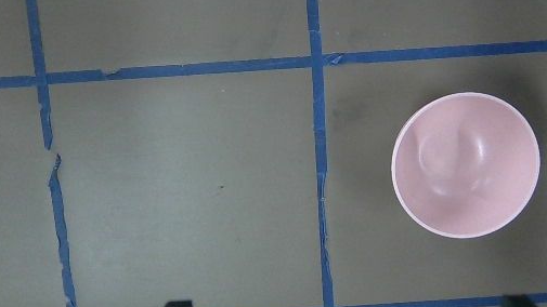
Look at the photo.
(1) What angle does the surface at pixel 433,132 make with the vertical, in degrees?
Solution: approx. 86°
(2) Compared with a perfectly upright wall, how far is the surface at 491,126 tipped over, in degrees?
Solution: approx. 28°
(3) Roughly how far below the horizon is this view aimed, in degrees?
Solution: approx. 78°
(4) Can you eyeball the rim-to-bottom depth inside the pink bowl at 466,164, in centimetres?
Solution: approx. 5cm
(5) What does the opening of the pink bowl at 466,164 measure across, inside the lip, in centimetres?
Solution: approx. 11cm
